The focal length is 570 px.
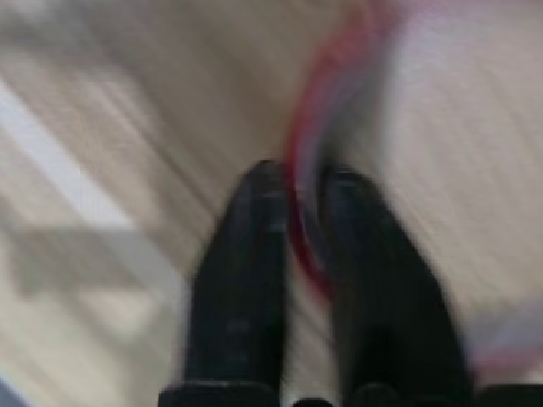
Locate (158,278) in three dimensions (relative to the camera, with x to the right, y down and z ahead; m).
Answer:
(-0.026, 0.017, 0.131)

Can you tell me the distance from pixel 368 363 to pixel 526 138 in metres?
0.07

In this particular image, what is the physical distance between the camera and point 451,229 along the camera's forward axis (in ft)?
0.42

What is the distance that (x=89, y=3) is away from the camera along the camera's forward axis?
0.362ft

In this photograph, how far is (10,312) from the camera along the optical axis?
134 millimetres

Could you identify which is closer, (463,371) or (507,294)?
(463,371)

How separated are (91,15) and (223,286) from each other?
6.2 centimetres

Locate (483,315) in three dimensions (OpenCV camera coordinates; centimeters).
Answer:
(4.9, 2.6, 13.7)

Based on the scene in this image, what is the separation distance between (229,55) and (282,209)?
0.03 meters

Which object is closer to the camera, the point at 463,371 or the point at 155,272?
the point at 463,371

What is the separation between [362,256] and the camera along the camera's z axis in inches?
3.79

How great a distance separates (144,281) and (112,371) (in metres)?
0.03

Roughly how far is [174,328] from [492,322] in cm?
7.4

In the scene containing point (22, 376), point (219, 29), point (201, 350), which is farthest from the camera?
point (22, 376)

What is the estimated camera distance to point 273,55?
0.12 metres

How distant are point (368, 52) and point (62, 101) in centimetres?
6.4

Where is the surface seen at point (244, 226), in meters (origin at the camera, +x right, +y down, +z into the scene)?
(-0.005, 0.004, 0.100)

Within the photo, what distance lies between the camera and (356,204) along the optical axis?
0.345 feet

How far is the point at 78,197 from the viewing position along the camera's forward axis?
0.407 ft

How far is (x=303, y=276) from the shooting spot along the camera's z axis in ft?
0.41

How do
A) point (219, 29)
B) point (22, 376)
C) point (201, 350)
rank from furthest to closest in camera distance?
point (22, 376), point (219, 29), point (201, 350)

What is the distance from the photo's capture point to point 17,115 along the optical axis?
0.386 ft

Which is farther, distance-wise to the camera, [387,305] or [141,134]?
[141,134]
